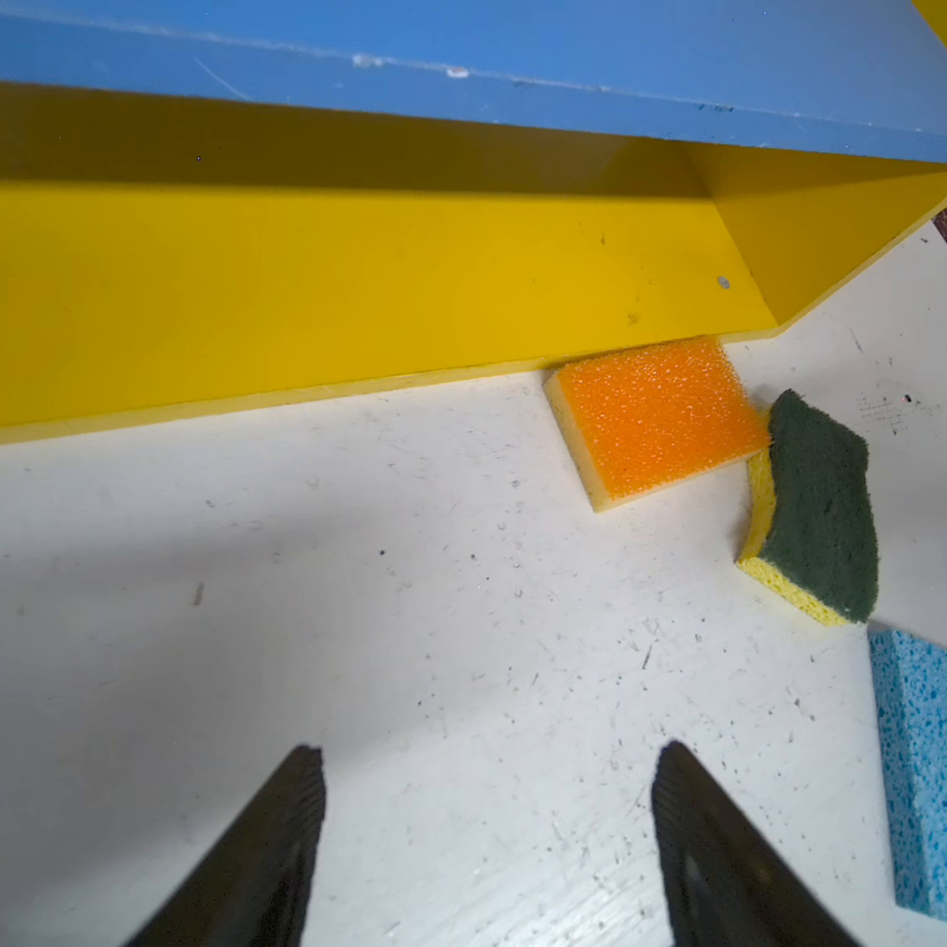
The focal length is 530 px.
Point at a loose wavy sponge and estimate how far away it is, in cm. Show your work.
Location: (819, 509)
Opposite edges: (804, 612), (825, 413)
Apparent span = √((825 − 804)² + (612 − 413)²) = 200 px
Real span ≈ 11.4 cm
Depth = focal length × real span / apparent span = 530 × 11.4 / 200 = 30.2 cm
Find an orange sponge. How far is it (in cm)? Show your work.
Location: (659, 417)
Opposite edges: (634, 348), (683, 480)
Apparent span = √((683 − 634)² + (480 − 348)²) = 141 px
Real span ≈ 7.1 cm
Depth = focal length × real span / apparent span = 530 × 7.1 / 141 = 26.7 cm
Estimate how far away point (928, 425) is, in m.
0.393
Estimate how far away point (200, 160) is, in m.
0.247
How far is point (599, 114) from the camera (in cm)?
14.7
